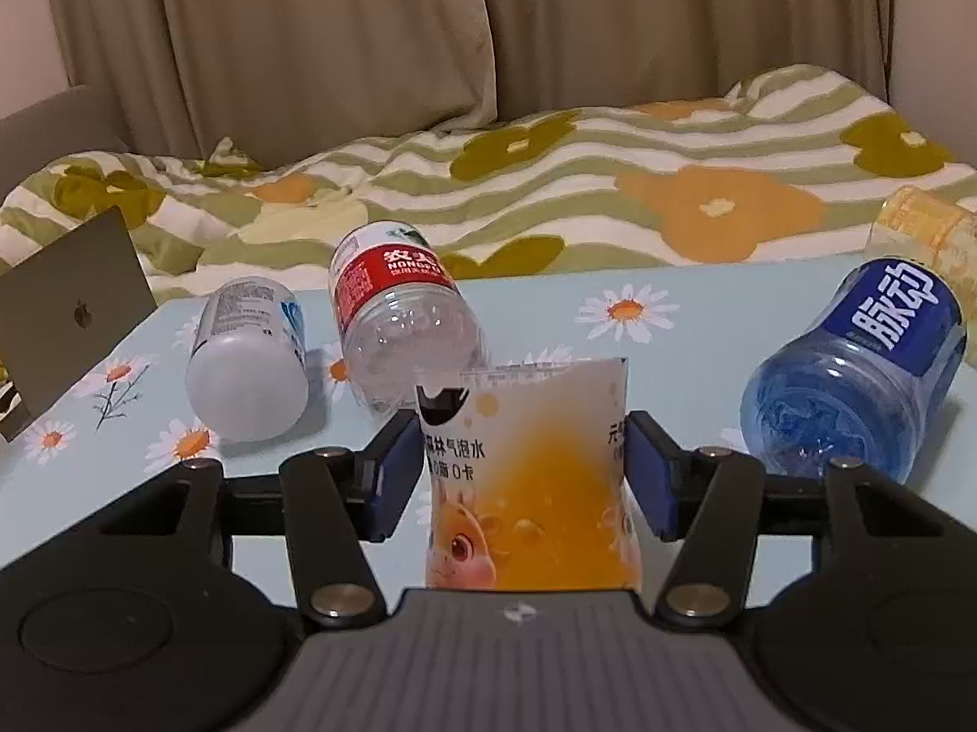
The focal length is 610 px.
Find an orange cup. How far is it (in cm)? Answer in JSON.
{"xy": [526, 489], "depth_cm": 11.6}
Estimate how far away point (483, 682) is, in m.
0.045
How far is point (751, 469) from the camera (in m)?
0.089
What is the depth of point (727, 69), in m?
1.390
